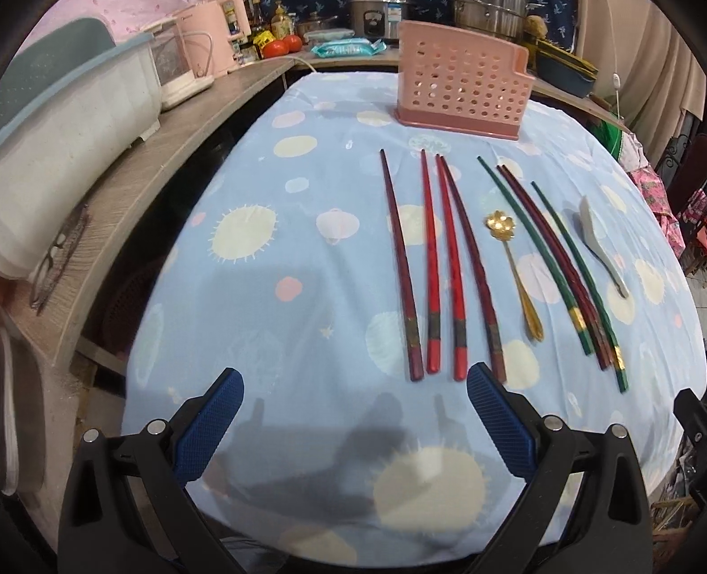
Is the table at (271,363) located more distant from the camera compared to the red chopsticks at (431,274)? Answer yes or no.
No.
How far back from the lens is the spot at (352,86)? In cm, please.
40.4 centimetres from the camera.
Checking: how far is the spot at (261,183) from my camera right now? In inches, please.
10.1 inches or so.
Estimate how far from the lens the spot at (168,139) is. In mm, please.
Approximately 274 millimetres.
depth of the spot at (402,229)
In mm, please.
Roughly 216 millimetres.
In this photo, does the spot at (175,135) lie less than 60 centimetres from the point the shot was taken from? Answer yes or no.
Yes.
